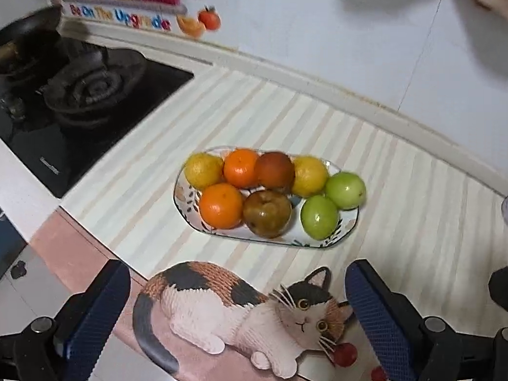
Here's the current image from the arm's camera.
Query: What is the distance between the plate @ column 186, row 196 and the brown fruit @ column 267, row 209, measured point to point?
1. 0.138 metres 2. 0.085 metres
Result: 1
Query: What gripper opening do I need for the brown fruit @ column 267, row 209?
1. 0.062 metres 2. 0.029 metres
Result: 1
